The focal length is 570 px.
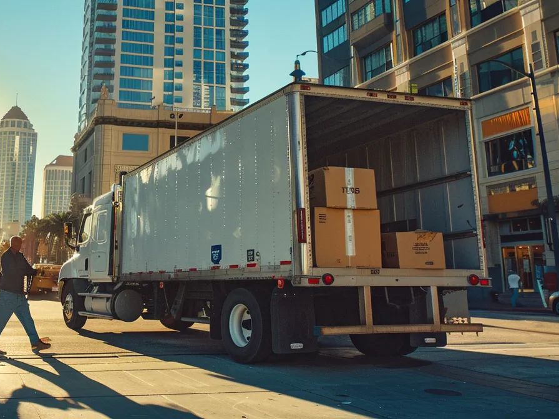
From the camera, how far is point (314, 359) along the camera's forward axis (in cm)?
842

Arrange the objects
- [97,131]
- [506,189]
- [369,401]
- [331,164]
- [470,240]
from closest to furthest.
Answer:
[369,401] → [470,240] → [331,164] → [506,189] → [97,131]

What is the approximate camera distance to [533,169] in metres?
31.6

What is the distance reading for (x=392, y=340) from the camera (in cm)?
881

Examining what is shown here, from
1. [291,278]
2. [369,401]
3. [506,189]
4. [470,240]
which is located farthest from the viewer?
[506,189]

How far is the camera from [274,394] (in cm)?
560

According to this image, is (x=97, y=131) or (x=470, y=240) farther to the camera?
(x=97, y=131)

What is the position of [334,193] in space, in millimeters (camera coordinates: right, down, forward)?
(638, -194, 7160)

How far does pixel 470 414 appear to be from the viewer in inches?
198

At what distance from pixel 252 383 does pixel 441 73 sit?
1331 inches

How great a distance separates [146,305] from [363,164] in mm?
4971

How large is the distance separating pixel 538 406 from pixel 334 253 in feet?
8.35

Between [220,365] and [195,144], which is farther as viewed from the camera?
[195,144]

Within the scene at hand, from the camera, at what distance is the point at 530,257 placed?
32.2 m

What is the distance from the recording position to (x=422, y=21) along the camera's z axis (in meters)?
38.4

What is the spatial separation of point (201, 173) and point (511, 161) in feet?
90.8

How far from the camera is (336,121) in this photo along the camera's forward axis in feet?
29.0

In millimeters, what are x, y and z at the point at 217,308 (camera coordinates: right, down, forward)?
(-939, 1472, 8410)

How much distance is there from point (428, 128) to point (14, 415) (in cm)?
706

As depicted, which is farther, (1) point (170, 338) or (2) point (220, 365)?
(1) point (170, 338)

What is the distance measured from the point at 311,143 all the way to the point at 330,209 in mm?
2864

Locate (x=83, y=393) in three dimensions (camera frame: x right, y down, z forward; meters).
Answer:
(-1.87, 1.76, 5.22)

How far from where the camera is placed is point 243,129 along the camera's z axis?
25.7ft
